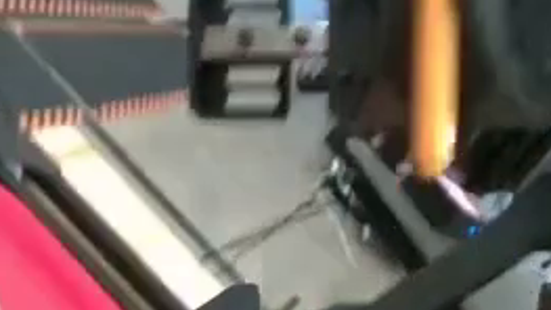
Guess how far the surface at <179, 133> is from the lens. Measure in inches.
~114.9 inches
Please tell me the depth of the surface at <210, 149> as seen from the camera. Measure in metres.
~3.011 metres
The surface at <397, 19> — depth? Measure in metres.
~0.217 metres
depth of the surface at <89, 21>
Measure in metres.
~3.110 metres
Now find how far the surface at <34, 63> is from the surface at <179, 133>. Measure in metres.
~0.644 metres
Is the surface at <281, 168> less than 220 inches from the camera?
yes
